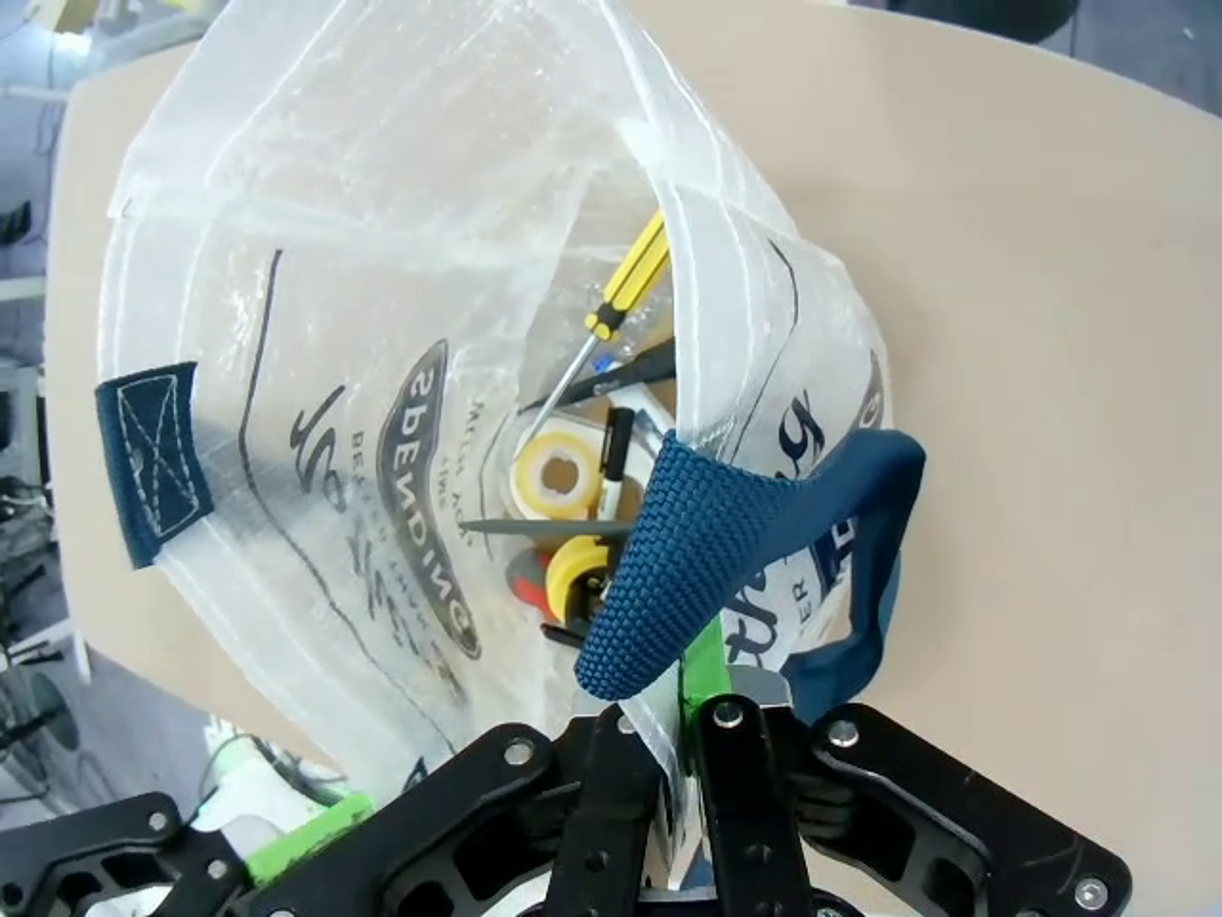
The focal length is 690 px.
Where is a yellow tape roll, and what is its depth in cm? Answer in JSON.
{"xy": [558, 463], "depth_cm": 39.0}
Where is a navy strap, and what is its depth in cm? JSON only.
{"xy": [663, 587], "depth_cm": 9.0}
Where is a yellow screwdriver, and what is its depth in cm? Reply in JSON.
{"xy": [638, 272], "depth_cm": 34.3}
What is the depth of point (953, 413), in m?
0.355
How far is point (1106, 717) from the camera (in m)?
0.371
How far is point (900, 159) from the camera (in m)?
0.328
